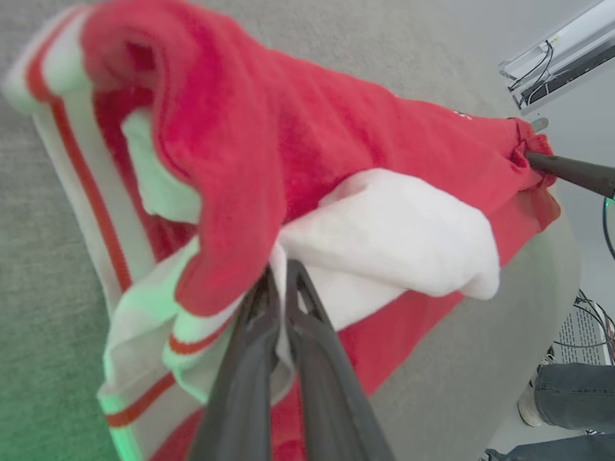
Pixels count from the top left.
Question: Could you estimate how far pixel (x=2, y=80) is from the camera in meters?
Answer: 0.094

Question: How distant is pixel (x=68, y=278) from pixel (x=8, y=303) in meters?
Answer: 0.015

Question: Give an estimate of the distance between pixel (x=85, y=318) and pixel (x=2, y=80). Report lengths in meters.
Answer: 0.078

